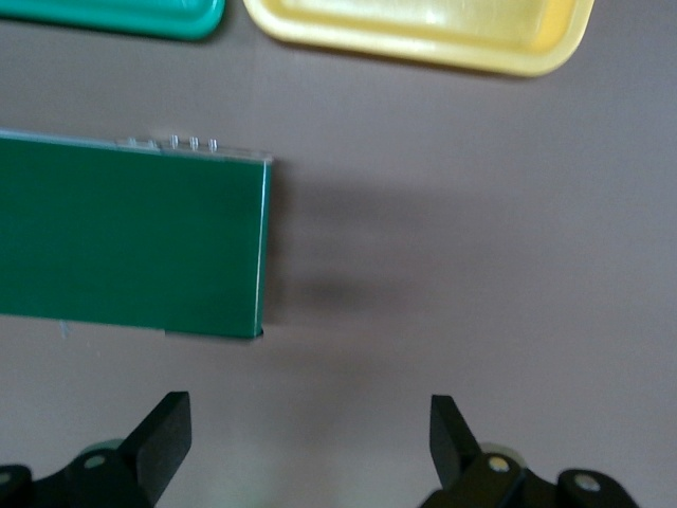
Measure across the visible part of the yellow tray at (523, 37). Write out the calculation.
Physical span ~ 23.5 cm
Opposite edges: (278, 38), (581, 38)
Span in the image = 581 - 278 = 303 px
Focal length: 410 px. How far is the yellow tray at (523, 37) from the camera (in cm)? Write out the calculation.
Depth = focal length * physical span / span in the image = 410 * 23.5 / 303 = 31.8 cm
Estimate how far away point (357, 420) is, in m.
0.464
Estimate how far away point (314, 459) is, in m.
0.483
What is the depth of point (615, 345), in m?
0.434
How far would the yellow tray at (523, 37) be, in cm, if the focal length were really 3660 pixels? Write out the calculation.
Depth = focal length * physical span / span in the image = 3660 * 23.5 / 303 = 283.9 cm
